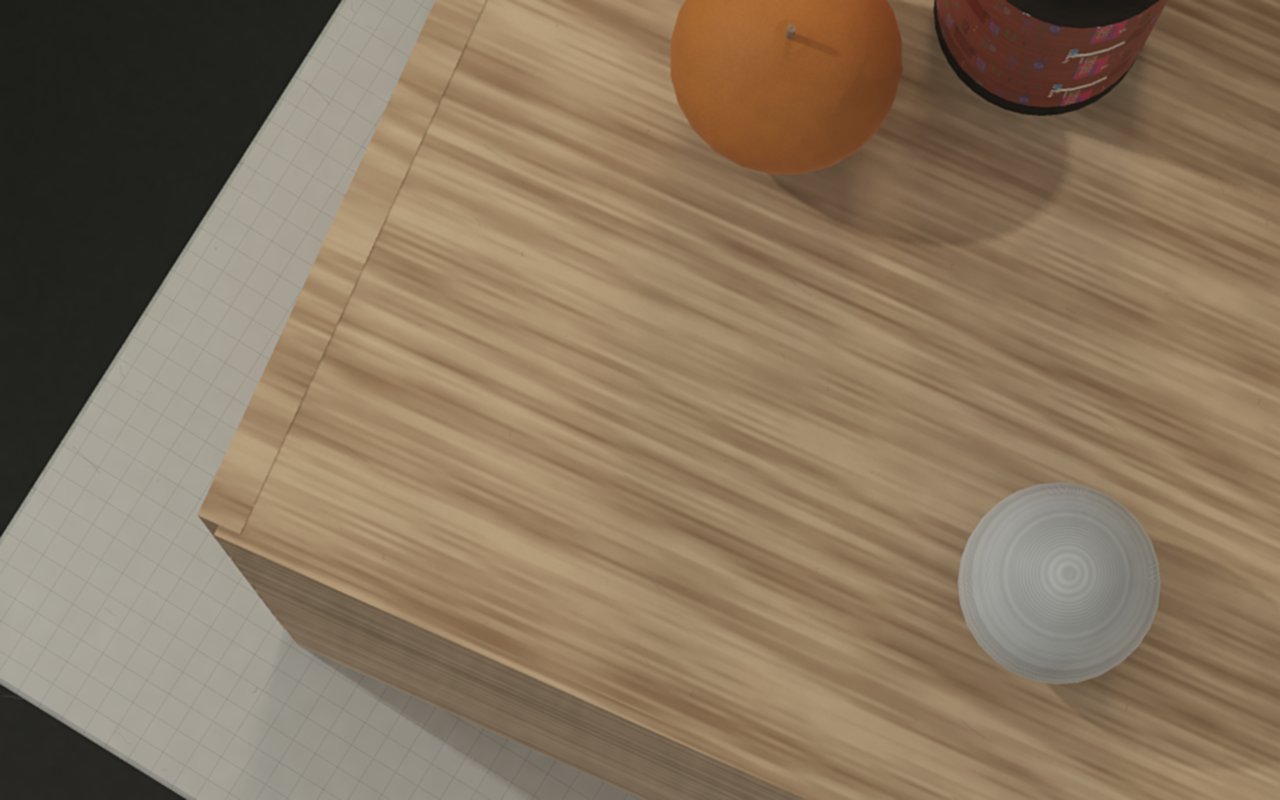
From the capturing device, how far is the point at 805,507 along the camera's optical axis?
150.6 centimetres

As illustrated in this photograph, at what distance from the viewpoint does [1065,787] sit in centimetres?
149.5

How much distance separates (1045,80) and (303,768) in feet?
1.836

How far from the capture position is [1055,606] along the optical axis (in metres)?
1.442

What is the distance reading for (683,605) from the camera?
150.2 cm

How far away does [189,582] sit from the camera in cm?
191.0

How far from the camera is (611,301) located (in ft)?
4.970

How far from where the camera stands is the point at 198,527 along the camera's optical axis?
6.276 ft

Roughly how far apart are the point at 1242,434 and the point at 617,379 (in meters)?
0.199

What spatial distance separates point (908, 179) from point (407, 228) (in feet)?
0.527

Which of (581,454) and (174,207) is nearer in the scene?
(581,454)

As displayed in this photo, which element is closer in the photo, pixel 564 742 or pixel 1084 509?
pixel 1084 509

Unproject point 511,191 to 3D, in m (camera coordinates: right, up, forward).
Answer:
(-0.041, 0.066, 1.519)

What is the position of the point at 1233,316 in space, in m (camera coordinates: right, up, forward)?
(0.189, 0.027, 1.516)

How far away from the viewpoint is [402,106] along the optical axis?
152.2 cm

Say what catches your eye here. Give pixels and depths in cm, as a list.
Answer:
- ball (1059, 583): 144.1 cm

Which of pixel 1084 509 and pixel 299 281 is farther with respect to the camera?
pixel 299 281

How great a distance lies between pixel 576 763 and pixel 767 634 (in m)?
0.370
